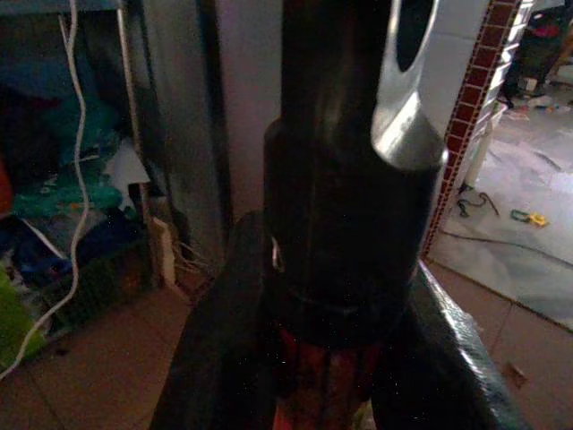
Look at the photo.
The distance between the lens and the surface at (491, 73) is 0.93 m.
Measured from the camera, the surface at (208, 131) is 0.79 m away.
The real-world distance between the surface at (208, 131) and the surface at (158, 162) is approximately 0.27 m.
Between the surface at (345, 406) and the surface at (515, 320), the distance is 1.26 m.
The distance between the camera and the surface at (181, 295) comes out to 1.09 m.
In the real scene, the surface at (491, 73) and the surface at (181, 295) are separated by 1.04 m, point to point.
